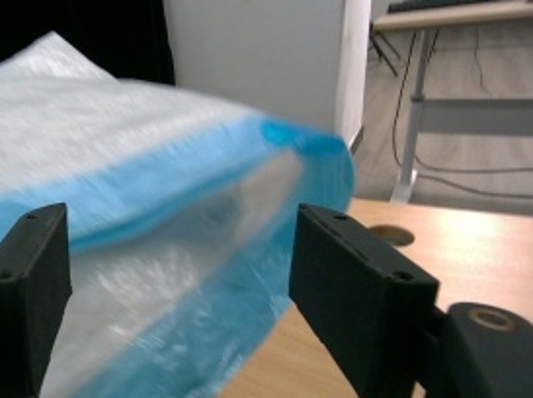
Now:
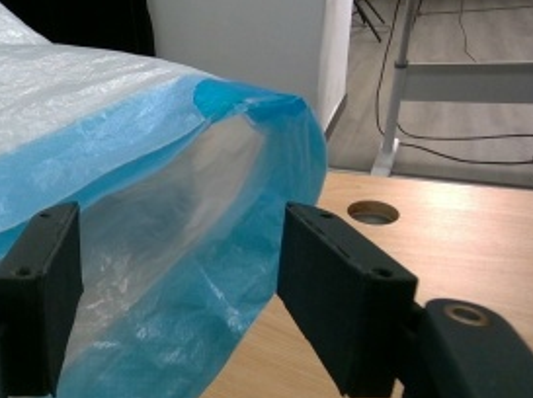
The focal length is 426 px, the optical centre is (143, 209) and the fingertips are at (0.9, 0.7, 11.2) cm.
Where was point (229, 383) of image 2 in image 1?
[254, 387]
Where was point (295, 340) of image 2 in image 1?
[316, 350]
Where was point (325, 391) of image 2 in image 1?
[345, 396]
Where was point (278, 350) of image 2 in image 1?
[300, 358]
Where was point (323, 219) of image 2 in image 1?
[338, 221]
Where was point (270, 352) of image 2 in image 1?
[292, 360]
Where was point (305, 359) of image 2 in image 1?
[326, 368]
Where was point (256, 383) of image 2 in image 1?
[280, 387]
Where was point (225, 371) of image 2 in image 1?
[249, 375]
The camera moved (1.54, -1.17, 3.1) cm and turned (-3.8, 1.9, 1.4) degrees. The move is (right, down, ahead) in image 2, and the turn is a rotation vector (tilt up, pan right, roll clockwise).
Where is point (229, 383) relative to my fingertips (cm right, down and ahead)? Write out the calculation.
In image 1: (254, 387)
Lens distortion: small
Without the rotation = (254, 387) rotated by (3.8, -1.9, -1.4) degrees = (240, 351)
Disparity in y = 351 − 383 = -32 px
Pixels from centre = 351 − 209 = 142 px
Depth = (focal length × move down − pixels from centre × move ahead) ÷ disparity = (426 × (-1.17) − 142 × 3.1) ÷ (-32) = (-498.42 − 440.2) ÷ (-32) = -938.62 ÷ (-32) = 29.3 cm
Right of the camera = (x − centre x) × depth ÷ focal length = (229 − 143) × 29.3 ÷ 426 = 5.9 cm
Down from the camera = (y − centre y) × depth ÷ focal length = (383 − 209) × 29.3 ÷ 426 = 12.0 cm
From the fingertips = (right, down, depth) − fingertips = (5.9, 12.0, 29.3) − (0.9, 0.7, 11.2) = (5.0, 11.3, 18.1) cm
Would closing now pinch that exact spot? no
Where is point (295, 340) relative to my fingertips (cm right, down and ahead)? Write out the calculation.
In image 1: (316, 350)
Lens distortion: small
Without the rotation = (316, 350) rotated by (3.8, -1.9, -1.4) degrees = (300, 314)
Disparity in y = 314 − 340 = -26 px
Pixels from centre = 314 − 209 = 105 px
Depth = (focal length × move down − pixels from centre × move ahead) ÷ disparity = (426 × (-1.17) − 105 × 3.1) ÷ (-26) = (-498.42 − 325.5) ÷ (-26) = -823.92 ÷ (-26) = 31.7 cm
Right of the camera = (x − centre x) × depth ÷ focal length = (295 − 143) × 31.7 ÷ 426 = 11.3 cm
Down from the camera = (y − centre y) × depth ÷ focal length = (340 − 209) × 31.7 ÷ 426 = 9.7 cm
From the fingertips = (right, down, depth) − fingertips = (11.3, 9.7, 31.7) − (0.9, 0.7, 11.2) = (10.4, 9.0, 20.5) cm
Would closing now pinch that exact spot? no
